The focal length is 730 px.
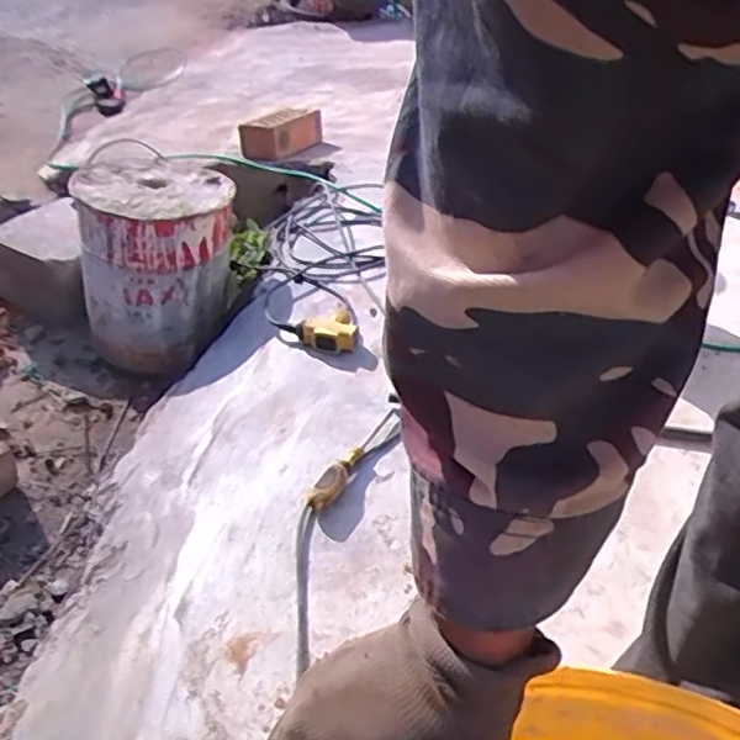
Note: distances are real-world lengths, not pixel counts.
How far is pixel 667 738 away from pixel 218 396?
863 mm

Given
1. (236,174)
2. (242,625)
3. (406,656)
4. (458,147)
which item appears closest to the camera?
(458,147)

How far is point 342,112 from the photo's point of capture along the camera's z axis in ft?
7.34

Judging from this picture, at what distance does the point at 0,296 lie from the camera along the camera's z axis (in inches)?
60.14

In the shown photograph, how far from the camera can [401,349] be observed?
10.88 inches

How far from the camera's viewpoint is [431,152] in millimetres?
258

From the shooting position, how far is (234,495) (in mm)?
932

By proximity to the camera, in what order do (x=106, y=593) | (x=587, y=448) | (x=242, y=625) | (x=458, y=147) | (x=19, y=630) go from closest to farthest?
(x=458, y=147)
(x=587, y=448)
(x=242, y=625)
(x=106, y=593)
(x=19, y=630)

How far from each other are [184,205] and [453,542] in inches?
44.17

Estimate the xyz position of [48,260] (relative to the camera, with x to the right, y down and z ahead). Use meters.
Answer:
(-0.638, -0.217, 1.456)

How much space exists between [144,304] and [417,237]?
1144 mm

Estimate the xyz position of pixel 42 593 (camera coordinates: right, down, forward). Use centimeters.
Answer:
(-45.4, 31.1, 101.7)

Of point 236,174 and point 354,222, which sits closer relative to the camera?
point 354,222

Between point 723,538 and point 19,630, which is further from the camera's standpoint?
point 19,630

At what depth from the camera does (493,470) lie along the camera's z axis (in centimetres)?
27.1

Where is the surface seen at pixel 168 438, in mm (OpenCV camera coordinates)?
(-294, 100, 1068)

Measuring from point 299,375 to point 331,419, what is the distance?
121 millimetres

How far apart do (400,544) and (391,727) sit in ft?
1.88

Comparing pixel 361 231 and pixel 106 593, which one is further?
pixel 361 231

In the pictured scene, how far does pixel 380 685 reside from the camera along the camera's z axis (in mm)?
310

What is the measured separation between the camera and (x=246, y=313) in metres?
1.33

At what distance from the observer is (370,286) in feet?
4.43

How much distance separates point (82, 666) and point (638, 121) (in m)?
0.78
